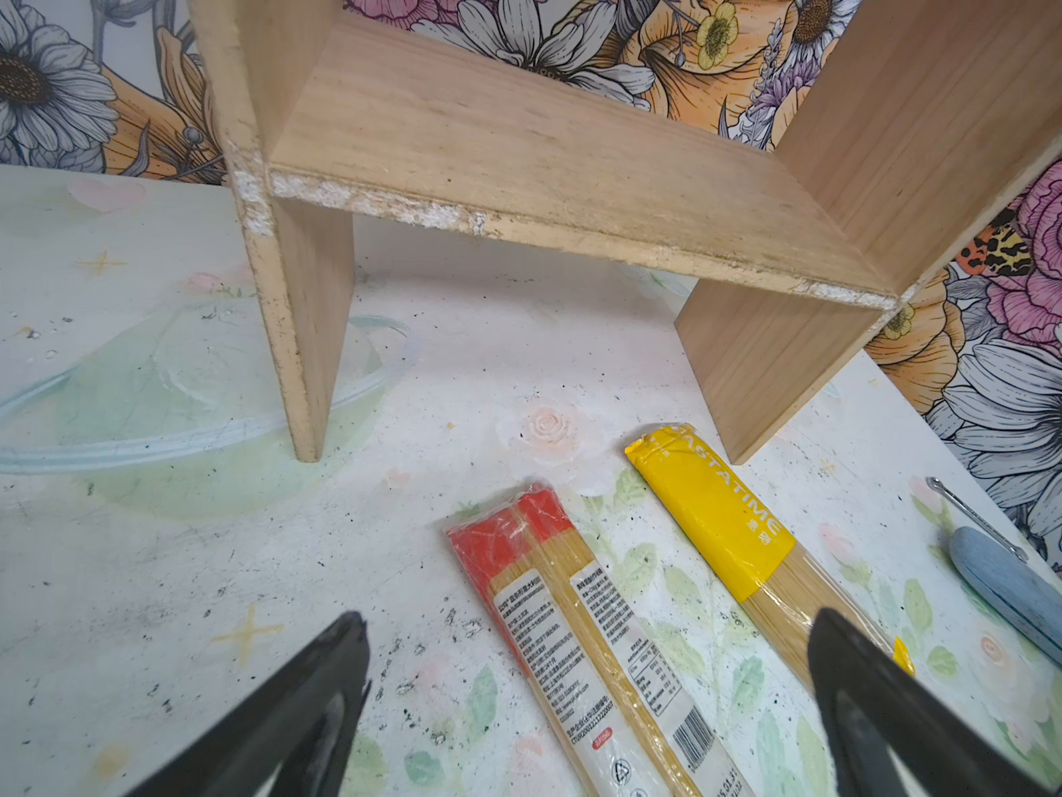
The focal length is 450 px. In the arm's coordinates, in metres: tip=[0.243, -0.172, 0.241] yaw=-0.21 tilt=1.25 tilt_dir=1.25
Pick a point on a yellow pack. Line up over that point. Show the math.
Yellow pack: pixel (742, 540)
Going straight down, the gripper lands at: (453, 772)
Offset right in the picture ≈ 0.206 m
Offset up in the picture ≈ 0.142 m
Picture right, in the arm's axes = (cos(yaw), sin(yaw)) = (cos(-0.21), sin(-0.21)) = (0.978, -0.208)
Picture up, in the arm's axes = (-sin(yaw), cos(yaw)) = (0.208, 0.978)
Move = offset right × picture right + offset up × picture up = 0.206 × (0.978, -0.208) + 0.142 × (0.208, 0.978) = (0.231, 0.096) m
New position = tip + move = (0.243, -0.172) + (0.231, 0.096) = (0.474, -0.076) m
Distance to move = √(0.231² + 0.096²) = 0.250 m
Already lined up (within 0.02 m)? 0.250 ≥ 0.02, so no
